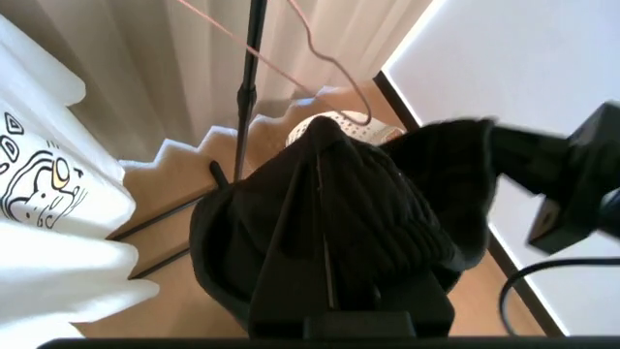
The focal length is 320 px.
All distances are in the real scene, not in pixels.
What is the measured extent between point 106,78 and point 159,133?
429 millimetres

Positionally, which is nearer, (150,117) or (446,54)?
(150,117)

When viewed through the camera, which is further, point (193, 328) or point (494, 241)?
point (494, 241)

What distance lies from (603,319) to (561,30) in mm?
1085

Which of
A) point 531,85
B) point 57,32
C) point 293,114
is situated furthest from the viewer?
point 293,114

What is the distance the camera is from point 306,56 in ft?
3.776

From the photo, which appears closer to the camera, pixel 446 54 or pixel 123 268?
pixel 123 268

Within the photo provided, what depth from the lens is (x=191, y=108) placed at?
3.507 ft

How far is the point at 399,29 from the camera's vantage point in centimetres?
132.8

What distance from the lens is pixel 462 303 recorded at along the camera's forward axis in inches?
54.38

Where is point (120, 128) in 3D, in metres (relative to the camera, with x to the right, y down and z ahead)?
(-0.525, -0.131, 0.898)

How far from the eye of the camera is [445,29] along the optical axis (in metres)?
1.241

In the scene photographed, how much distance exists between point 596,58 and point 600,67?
28mm

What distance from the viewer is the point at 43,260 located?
0.483m

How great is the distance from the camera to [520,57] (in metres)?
1.056

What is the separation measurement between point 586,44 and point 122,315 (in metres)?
1.676

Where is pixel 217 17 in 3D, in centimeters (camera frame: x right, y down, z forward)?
(-21.8, -38.8, 78.3)

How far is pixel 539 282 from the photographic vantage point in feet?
4.477

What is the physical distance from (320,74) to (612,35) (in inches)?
36.02

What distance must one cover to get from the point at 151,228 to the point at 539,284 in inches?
64.26

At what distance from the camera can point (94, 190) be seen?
608 mm

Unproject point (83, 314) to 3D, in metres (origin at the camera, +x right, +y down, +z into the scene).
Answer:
(-0.397, 0.252, 0.564)

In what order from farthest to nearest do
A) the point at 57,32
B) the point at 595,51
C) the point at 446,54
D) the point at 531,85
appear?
the point at 446,54 > the point at 531,85 > the point at 595,51 > the point at 57,32
